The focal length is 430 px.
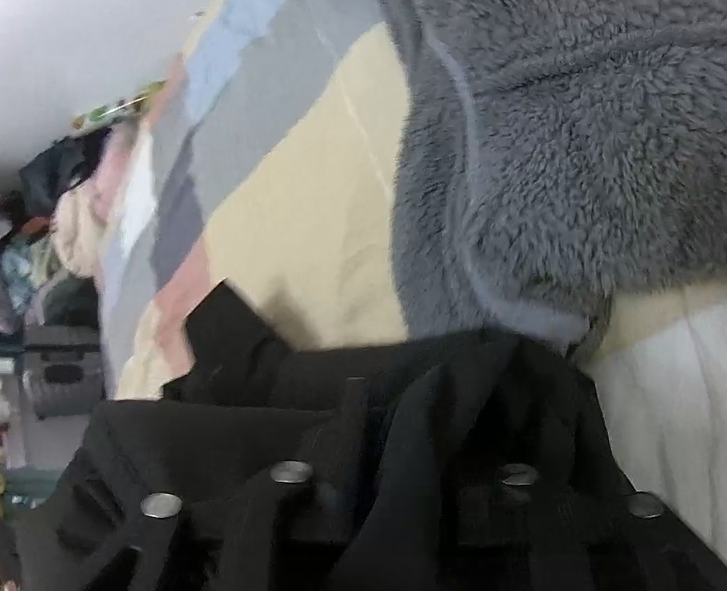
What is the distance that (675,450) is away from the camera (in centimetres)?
12.4

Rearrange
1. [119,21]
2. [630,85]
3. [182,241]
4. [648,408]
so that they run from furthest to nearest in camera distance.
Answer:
[119,21] > [182,241] > [648,408] > [630,85]

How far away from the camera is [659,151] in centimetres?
8.9

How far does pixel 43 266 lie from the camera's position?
1.540 meters

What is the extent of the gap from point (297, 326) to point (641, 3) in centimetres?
28.5

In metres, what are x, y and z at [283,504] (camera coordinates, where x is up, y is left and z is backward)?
(-0.039, 0.016, -0.073)

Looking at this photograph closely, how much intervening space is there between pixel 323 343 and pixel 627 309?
0.649 feet

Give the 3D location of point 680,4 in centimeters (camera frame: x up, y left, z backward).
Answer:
(7.2, -7.7, -6.4)

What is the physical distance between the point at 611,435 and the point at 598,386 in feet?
0.072

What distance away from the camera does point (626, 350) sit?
14.3cm

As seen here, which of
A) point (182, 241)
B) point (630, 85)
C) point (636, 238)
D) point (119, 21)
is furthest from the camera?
point (119, 21)

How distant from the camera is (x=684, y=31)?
0.219 ft

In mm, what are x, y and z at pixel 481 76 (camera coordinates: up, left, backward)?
(79, -42, -136)

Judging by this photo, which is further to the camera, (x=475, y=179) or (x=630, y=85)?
(x=475, y=179)

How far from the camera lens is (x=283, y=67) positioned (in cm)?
34.6

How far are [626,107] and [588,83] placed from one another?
14 millimetres

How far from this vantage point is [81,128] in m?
1.453

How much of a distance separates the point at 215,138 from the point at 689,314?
47.4 centimetres

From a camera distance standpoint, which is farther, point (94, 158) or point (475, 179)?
point (94, 158)

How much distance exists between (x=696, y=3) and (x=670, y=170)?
4.8 cm

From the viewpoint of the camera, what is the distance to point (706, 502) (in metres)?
0.111

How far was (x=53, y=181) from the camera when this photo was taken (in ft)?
4.694

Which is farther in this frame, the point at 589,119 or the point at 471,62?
the point at 471,62
